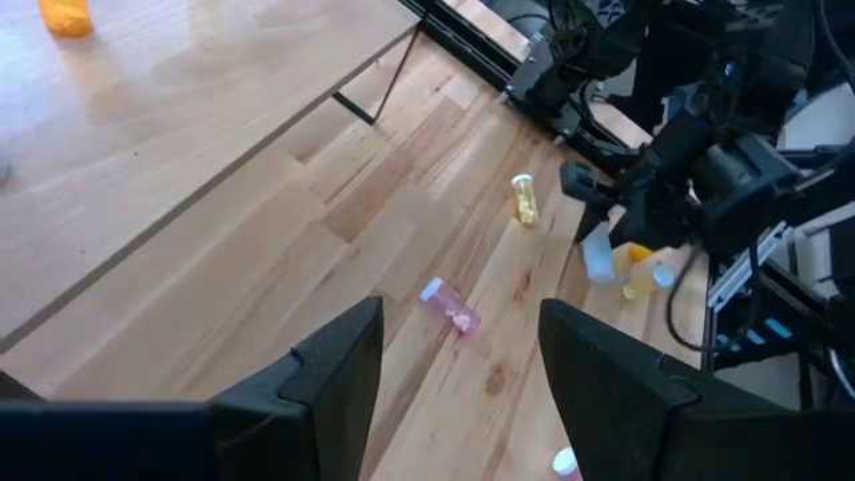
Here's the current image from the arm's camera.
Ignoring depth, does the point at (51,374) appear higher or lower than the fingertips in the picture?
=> lower
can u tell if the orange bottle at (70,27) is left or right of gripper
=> left
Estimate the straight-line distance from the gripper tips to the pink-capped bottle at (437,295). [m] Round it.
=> 0.33 m
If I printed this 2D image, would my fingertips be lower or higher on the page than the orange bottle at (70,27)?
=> lower
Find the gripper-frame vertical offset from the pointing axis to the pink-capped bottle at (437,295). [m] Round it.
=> down 0.14 m
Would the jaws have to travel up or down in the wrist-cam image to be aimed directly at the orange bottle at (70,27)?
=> up
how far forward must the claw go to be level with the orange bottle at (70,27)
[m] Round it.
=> 0.18 m
